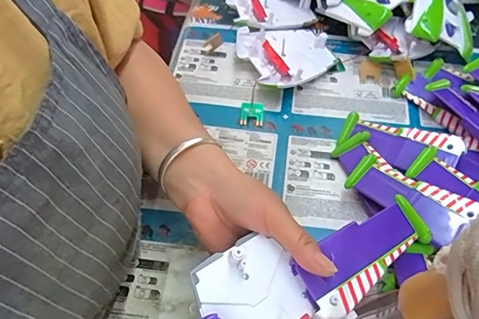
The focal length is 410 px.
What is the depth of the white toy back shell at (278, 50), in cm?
50.2
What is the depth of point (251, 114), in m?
0.46
